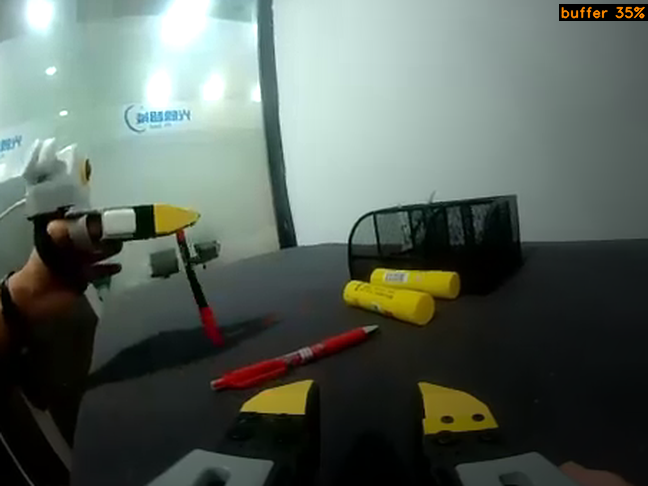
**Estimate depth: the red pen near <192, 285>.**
It's 28.4 cm away.

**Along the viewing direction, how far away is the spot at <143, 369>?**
23.7 cm.

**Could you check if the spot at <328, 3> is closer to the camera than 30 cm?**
No

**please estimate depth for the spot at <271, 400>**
I'd say 9.3 cm.

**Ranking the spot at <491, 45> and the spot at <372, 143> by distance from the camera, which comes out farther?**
The spot at <372, 143> is the farther one.

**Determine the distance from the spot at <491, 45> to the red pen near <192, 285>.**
~66.0 cm

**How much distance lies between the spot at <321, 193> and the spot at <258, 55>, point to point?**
About 68.8 cm.

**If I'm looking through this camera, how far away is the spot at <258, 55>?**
106.8 cm.

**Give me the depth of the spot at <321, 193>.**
About 97.5 cm from the camera.

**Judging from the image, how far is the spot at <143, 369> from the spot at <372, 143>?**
Looks like 71.6 cm.

